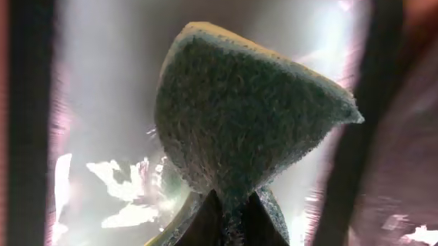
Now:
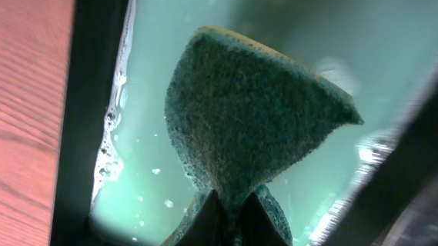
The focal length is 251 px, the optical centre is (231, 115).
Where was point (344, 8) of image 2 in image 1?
[265, 24]
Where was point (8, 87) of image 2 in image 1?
out of view
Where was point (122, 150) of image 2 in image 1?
[81, 213]
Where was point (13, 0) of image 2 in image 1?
out of view
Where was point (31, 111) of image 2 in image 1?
out of view
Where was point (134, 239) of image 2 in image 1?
out of view
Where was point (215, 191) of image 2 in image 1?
on the gripper
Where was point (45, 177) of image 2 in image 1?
out of view
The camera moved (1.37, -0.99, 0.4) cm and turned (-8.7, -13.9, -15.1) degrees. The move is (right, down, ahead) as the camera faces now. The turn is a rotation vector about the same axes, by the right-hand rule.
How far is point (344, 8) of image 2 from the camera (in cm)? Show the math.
In image 1: (265, 24)
Lens distortion: small
With the camera's turn undone = (265, 24) rotated by (8.7, 13.9, 15.1) degrees = (367, -8)
Disparity in x = 367 - 344 = 23 px
Pixels from centre = 367 - 231 = 136 px
Depth = (focal length * move right - pixels from centre * move ahead) / disparity = (251 * 1.37 - 136 * 0.4) / 23 = (343.87 - 54.4) / 23 = 289.47 / 23 = 12.6 cm
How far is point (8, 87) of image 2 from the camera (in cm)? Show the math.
In image 1: out of view, so can't triangulate
Estimated depth: about 17.5 cm
